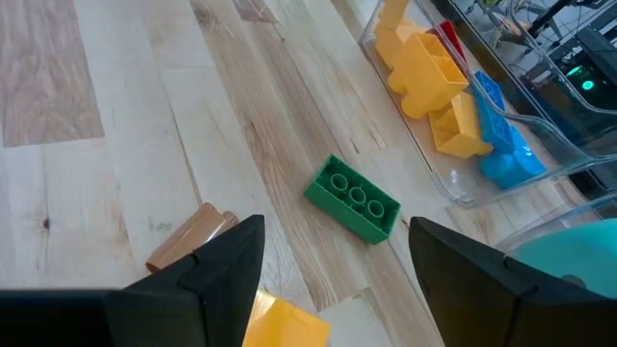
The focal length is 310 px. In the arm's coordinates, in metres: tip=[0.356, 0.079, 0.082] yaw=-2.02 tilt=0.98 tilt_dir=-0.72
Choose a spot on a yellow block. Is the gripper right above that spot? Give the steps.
Yellow block: pixel (455, 120)
Spot straight below the gripper: (266, 288)
Error right in the image ≈ 0.169 m
Error up in the image ≈ 0.165 m
Image right, in the arm's axes = (cos(yaw), sin(yaw)) = (cos(-2.02), sin(-2.02)) = (-0.434, -0.901)
Image up, in the arm's axes = (-sin(yaw), cos(yaw)) = (0.901, -0.434)
Move = error right · image right + error up · image up = 0.169 · (-0.434, -0.901) + 0.165 · (0.901, -0.434) = (0.075, -0.224) m
Goal = tip + move = (0.356, 0.079) + (0.075, -0.224) = (0.431, -0.145) m
Length of the move = √(0.075² + (-0.224)²) = 0.236 m
Lined up (within 0.02 m)? 0.236 ≥ 0.02, so no
